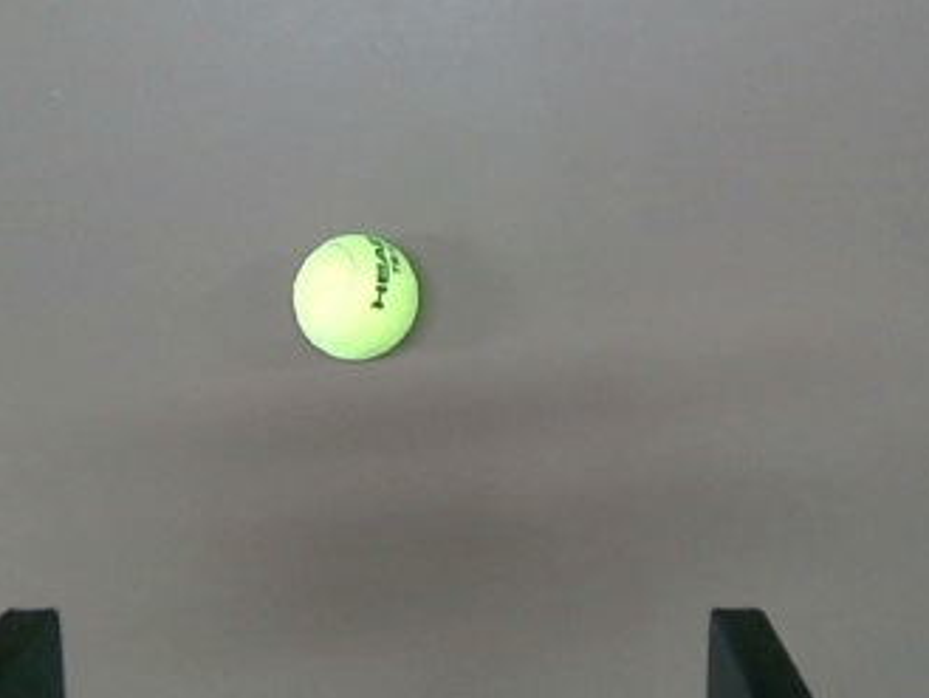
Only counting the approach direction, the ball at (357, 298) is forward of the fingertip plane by 0.394 m.
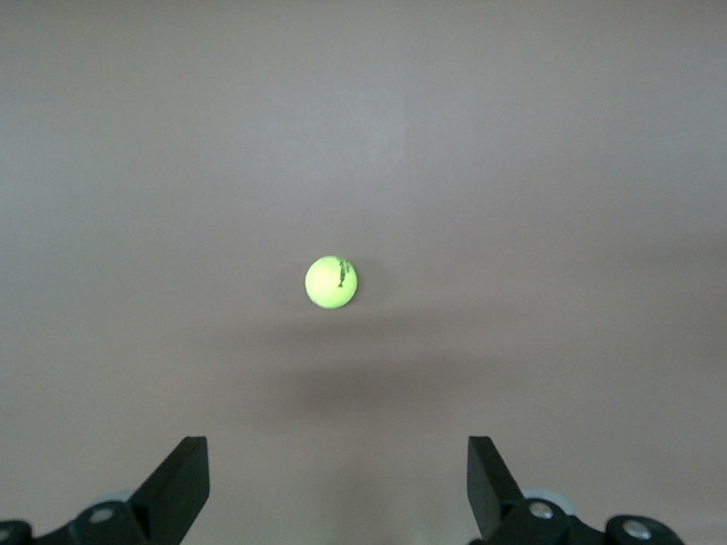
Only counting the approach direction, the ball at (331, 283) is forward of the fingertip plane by 0.382 m.
